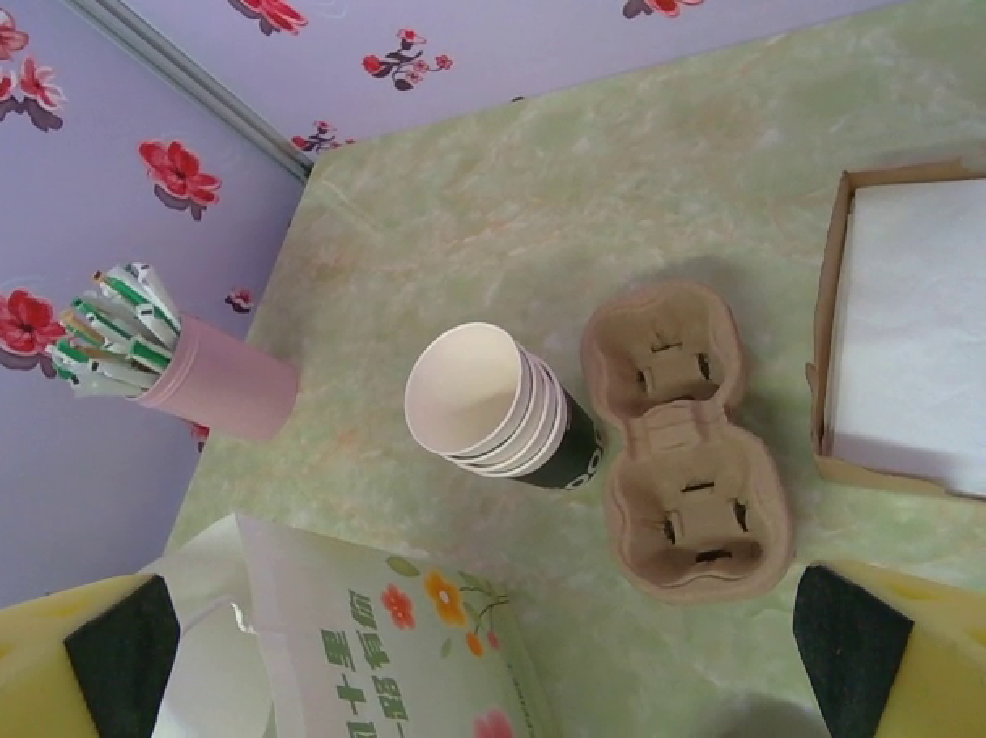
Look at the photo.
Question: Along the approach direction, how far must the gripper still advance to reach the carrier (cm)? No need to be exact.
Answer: about 27 cm

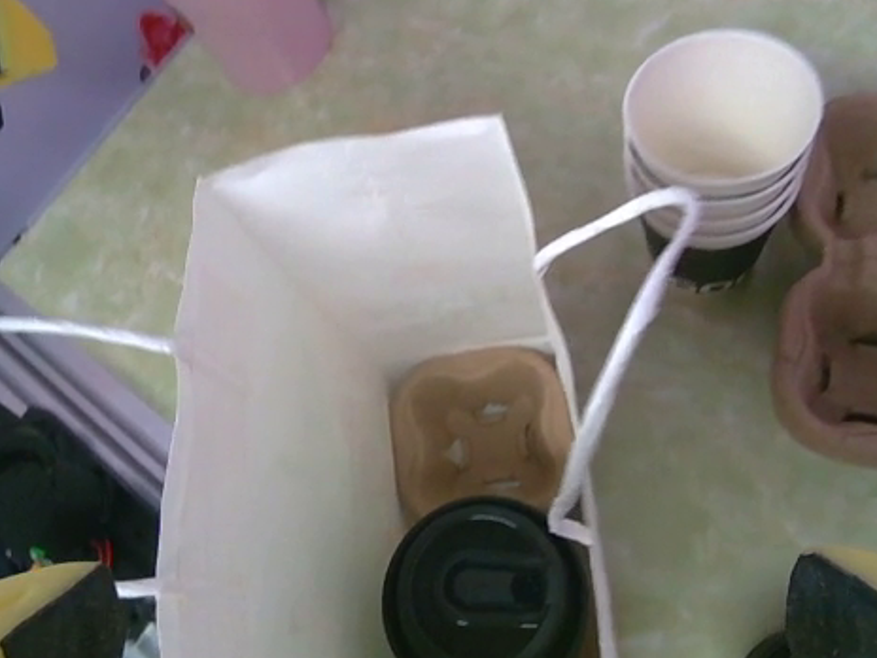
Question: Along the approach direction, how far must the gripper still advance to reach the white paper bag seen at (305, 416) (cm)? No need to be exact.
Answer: about 20 cm

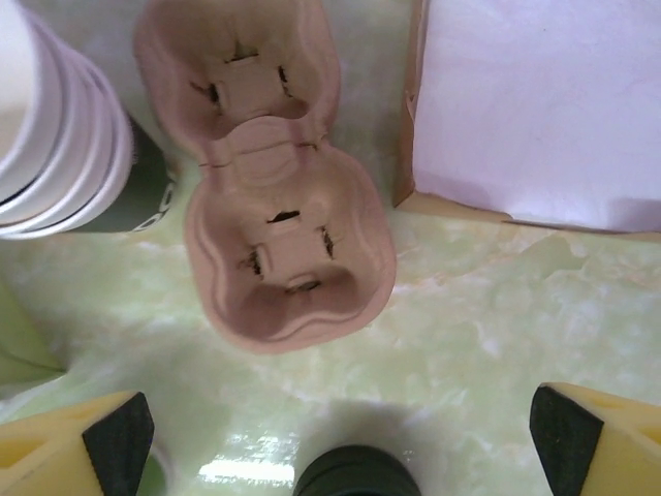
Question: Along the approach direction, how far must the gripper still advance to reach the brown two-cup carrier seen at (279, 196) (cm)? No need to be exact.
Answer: about 15 cm

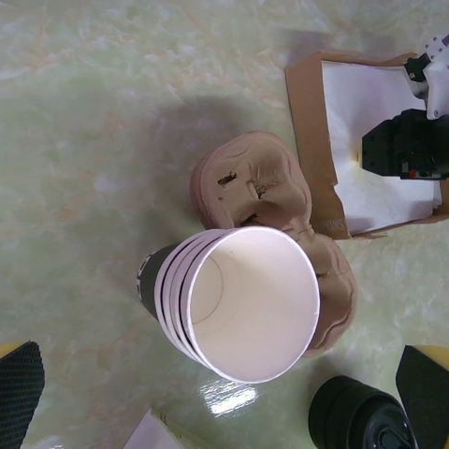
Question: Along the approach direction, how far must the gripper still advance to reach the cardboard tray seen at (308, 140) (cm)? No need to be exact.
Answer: about 33 cm

